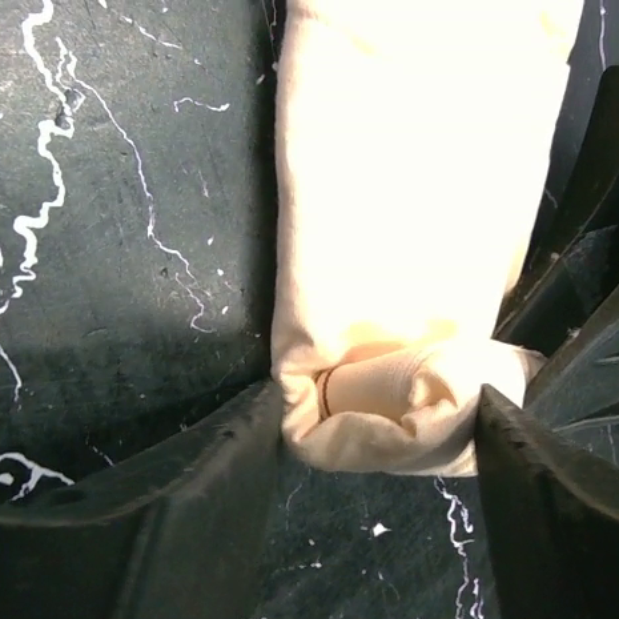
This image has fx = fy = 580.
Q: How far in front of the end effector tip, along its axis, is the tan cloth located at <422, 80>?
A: 2.4 inches
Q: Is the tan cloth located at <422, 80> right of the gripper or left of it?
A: right
